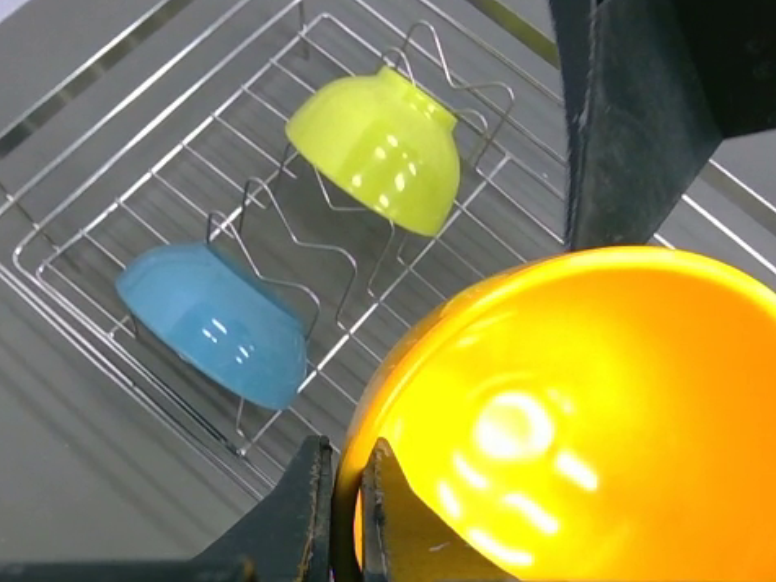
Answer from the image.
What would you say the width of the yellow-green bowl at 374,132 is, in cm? ~9.6 cm.
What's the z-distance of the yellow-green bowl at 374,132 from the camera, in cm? ~34.3 cm.
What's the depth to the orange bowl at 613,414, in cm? ~17.0 cm.
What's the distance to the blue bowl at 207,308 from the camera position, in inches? ~12.2 in.
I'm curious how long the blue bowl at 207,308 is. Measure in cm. ~10.5 cm.
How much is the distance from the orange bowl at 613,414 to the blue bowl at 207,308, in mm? ~201 mm.
